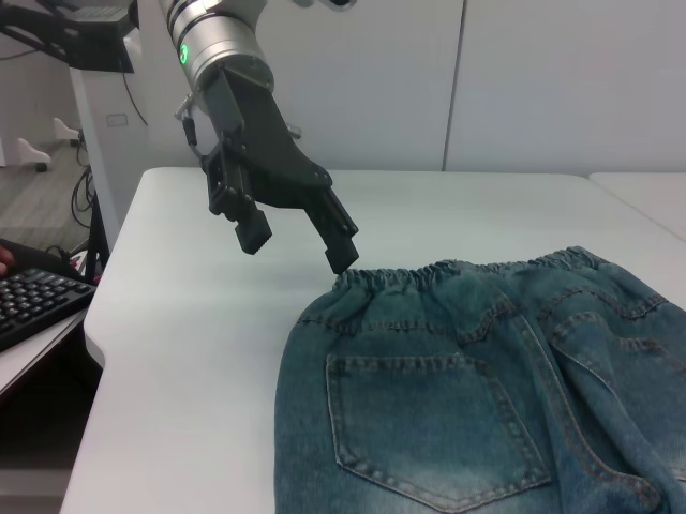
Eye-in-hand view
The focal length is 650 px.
Camera-to-surface at (x=298, y=284) range?
Answer:
around 0.570 metres
how far the surface at (x=298, y=284) from the surface at (x=617, y=449)
Answer:
around 0.295 metres
In terms of distance to the camera, which is greater: the surface at (x=404, y=394) or the surface at (x=223, y=284)?
Answer:
the surface at (x=223, y=284)
Can you measure the surface at (x=583, y=485) to the waistband seen at (x=450, y=275)?
Answer:
around 0.226 metres
